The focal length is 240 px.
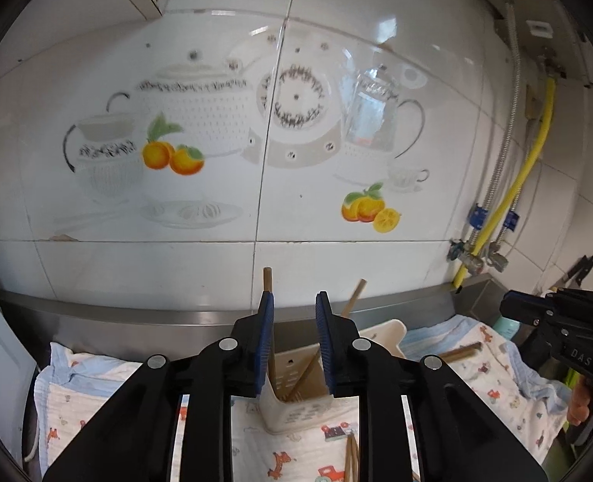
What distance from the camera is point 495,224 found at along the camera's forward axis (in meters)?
0.361

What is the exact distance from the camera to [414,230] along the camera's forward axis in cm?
33.9

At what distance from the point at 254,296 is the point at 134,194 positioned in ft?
0.658

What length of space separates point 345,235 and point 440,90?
0.247 m

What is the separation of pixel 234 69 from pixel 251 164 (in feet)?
0.324

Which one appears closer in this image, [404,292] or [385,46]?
[385,46]

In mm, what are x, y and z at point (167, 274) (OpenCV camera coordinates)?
(-158, 41, 260)

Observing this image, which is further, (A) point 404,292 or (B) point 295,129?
(A) point 404,292

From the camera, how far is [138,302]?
0.267 metres

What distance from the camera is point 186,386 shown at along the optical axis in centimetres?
6.4

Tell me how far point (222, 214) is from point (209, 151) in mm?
69

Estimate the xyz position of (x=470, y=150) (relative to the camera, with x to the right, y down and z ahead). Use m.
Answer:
(0.286, -0.149, 0.294)

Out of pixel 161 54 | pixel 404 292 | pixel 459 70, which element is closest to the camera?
pixel 161 54

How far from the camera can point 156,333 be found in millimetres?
267

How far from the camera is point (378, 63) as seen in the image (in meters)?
0.200

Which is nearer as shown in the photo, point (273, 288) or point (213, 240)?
point (213, 240)

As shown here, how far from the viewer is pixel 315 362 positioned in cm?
24.6

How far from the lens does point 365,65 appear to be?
19.9 centimetres

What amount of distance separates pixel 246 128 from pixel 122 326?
0.299 m

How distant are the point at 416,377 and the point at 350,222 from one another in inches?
9.60

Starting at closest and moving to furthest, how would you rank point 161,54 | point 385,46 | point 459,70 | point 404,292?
point 161,54 → point 385,46 → point 459,70 → point 404,292

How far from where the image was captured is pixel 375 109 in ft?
0.751

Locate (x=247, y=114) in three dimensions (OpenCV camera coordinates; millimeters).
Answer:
(-46, -120, 200)
